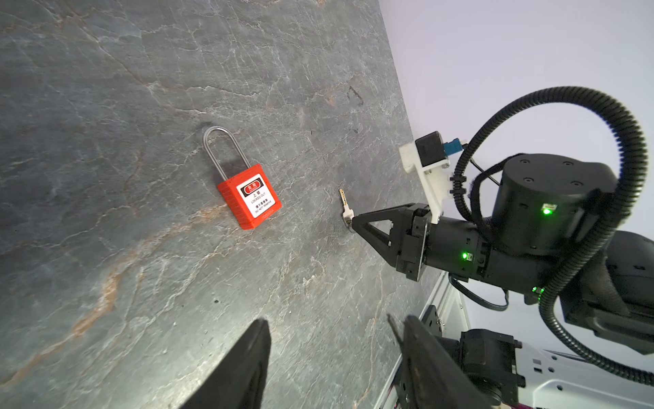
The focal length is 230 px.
To drag a cursor across this photo from the key @ <348, 213> to the padlock @ <248, 193>, which way would you move the mouse, left or right?
Left.
If the padlock @ <248, 193> should be pushed away from the key @ <348, 213>, do the fingers go on its right or left side in the camera image?
Right.
If this photo were converted to a disparity image with closer points shown lighter, which would be lighter, the key @ <348, 213> or the padlock @ <248, 193>?
The padlock.
Is it false that the padlock @ <248, 193> is closer to the camera than the key @ <348, 213>?
No.
